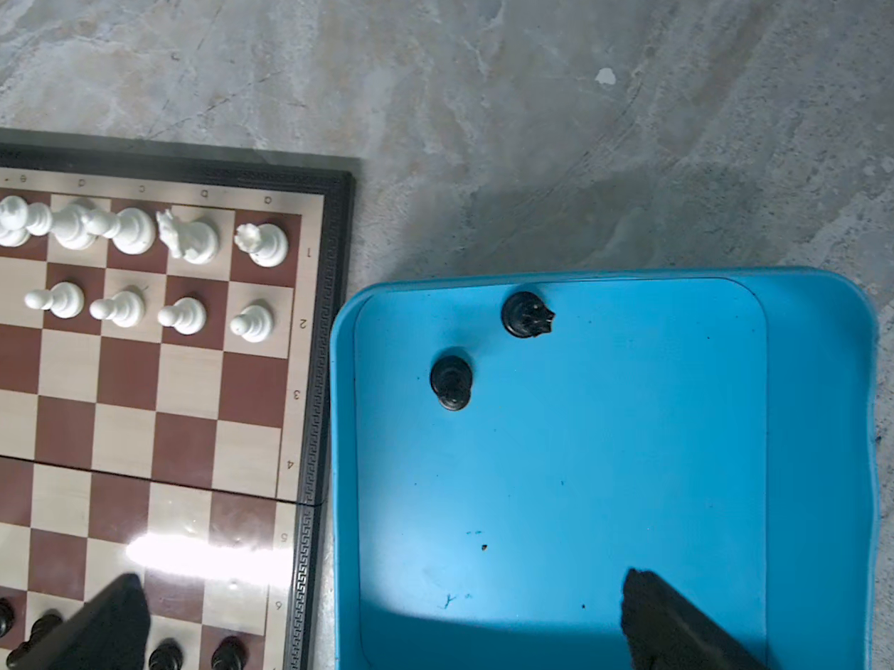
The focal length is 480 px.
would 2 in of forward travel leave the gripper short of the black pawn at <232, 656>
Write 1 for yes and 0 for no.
1
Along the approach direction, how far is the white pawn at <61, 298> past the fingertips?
14.5 cm
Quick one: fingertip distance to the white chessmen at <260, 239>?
14.0 cm
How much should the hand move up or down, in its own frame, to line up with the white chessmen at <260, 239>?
up 2.9 cm
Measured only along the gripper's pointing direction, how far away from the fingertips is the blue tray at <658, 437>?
11.0 cm
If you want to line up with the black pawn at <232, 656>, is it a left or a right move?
left
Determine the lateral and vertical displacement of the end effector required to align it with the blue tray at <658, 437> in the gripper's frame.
right 12.7 cm, then down 5.2 cm
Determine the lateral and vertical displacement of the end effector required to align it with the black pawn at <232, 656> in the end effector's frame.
left 6.8 cm, then down 14.3 cm
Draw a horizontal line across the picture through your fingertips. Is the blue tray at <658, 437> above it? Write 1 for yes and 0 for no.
1
